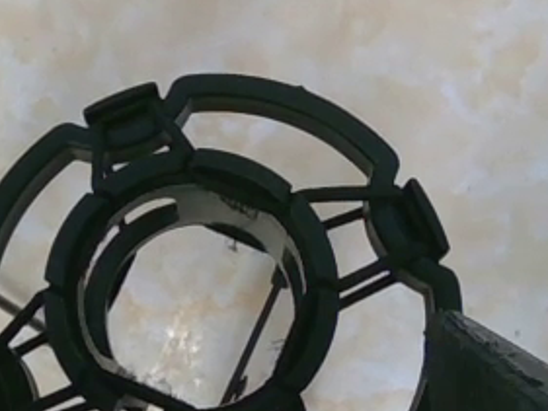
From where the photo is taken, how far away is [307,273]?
173 mm

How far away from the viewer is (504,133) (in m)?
0.340

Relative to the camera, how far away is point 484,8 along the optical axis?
34.7cm

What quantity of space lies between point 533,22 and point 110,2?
0.173 meters

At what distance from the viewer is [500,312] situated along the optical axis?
0.331 meters

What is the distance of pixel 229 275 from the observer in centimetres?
33.7

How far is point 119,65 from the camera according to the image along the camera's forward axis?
351 mm

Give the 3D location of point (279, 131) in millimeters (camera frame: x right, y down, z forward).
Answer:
(1, -30, 343)

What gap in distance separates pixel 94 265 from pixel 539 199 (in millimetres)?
210

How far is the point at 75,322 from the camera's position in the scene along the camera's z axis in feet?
0.559

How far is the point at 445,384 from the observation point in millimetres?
138

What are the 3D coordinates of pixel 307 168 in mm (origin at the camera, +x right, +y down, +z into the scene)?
(12, -15, 341)

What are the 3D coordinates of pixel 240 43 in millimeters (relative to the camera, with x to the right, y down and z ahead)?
(-14, -67, 349)

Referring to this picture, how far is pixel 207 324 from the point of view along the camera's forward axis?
13.18 inches

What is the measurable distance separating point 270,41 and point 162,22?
0.151ft
